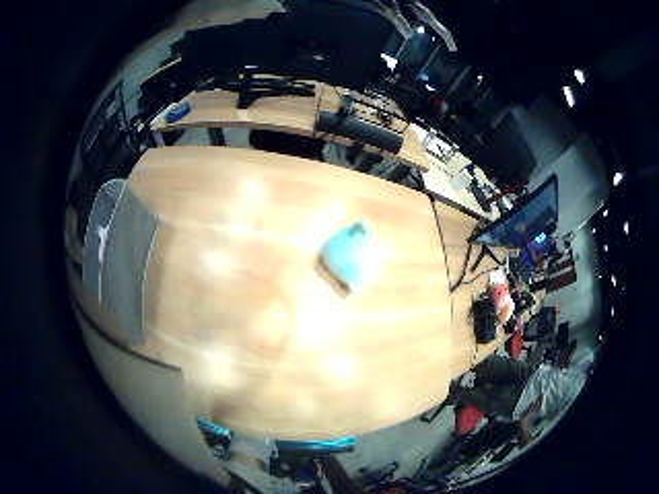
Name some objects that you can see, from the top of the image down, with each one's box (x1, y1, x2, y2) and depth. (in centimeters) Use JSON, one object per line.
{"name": "black office chair", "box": [249, 130, 325, 161], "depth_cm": 73.5}
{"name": "light blue object", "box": [321, 222, 373, 292], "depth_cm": 26.9}

